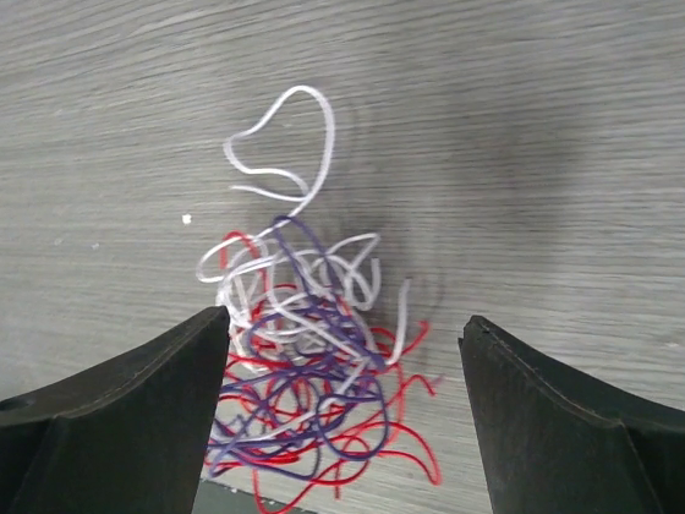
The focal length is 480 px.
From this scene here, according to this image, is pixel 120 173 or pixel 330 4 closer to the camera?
pixel 330 4

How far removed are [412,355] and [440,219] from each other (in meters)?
0.068

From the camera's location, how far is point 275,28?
0.640ft

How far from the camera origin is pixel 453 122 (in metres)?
0.178

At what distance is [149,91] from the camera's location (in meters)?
0.234

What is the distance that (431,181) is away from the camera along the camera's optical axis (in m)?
0.190

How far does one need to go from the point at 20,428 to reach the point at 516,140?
0.540 ft

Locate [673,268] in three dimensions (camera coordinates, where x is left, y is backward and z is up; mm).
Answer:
(-116, -163, -4)

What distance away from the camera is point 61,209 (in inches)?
11.59

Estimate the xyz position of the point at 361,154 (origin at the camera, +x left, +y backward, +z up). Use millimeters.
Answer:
(-8, -199, 42)

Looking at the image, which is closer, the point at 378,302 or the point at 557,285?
the point at 557,285

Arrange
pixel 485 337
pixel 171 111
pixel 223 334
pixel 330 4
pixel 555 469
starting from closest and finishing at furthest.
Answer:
pixel 555 469 → pixel 485 337 → pixel 223 334 → pixel 330 4 → pixel 171 111

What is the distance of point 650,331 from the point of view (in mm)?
174

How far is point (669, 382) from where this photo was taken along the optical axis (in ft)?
0.581

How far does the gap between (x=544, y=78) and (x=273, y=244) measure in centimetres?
13.4

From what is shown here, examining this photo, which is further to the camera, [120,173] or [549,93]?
[120,173]

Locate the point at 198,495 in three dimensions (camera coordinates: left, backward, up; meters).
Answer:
(0.104, -0.345, -0.173)

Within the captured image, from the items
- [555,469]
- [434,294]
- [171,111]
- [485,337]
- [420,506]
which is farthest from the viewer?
[420,506]

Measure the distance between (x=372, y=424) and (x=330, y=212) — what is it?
0.111m

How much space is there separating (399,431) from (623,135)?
6.61 inches

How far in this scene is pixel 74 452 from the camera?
0.068 m

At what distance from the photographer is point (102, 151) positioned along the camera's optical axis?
0.262 m

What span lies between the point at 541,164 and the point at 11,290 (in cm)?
36.8
